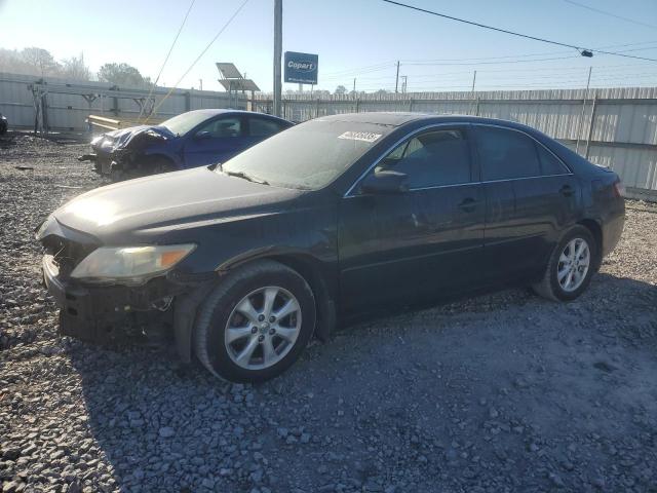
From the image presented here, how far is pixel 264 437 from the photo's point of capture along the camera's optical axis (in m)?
2.78

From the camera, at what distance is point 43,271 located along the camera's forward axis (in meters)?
3.39

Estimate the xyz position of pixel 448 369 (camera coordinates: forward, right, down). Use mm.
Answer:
(3584, 804, 825)

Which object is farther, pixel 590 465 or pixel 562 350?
pixel 562 350

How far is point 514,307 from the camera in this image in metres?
4.75

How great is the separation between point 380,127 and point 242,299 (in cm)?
169

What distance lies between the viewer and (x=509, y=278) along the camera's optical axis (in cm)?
445

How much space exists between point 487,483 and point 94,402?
6.97ft

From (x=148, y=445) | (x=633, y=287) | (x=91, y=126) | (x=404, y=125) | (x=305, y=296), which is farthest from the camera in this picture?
(x=91, y=126)

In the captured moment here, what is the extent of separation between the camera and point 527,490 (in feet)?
8.18

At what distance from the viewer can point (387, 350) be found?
149 inches

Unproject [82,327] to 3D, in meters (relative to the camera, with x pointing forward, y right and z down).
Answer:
(2.92, -1.35, 0.44)

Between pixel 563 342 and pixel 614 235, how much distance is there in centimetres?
165

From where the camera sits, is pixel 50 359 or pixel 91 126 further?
pixel 91 126

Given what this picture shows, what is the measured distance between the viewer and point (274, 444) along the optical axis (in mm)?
2736

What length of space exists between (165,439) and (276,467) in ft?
1.98

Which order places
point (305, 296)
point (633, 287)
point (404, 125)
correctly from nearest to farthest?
1. point (305, 296)
2. point (404, 125)
3. point (633, 287)

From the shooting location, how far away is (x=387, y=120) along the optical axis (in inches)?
159

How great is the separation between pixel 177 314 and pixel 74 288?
570 millimetres

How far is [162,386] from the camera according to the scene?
3.16m

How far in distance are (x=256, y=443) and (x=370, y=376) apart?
3.18 feet

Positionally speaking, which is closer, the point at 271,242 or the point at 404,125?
the point at 271,242

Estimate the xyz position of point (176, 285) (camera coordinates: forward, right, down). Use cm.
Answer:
(289, -83, 21)
